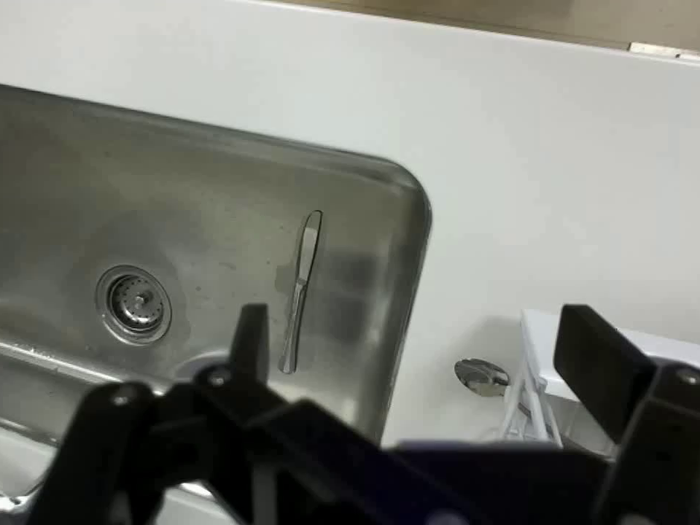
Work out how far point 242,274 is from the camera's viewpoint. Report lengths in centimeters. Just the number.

66.0

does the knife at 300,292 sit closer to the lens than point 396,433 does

nope

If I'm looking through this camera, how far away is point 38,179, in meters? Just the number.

0.670

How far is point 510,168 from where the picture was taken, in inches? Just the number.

16.4

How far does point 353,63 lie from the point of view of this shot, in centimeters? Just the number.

40.7

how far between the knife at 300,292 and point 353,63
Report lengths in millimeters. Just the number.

314

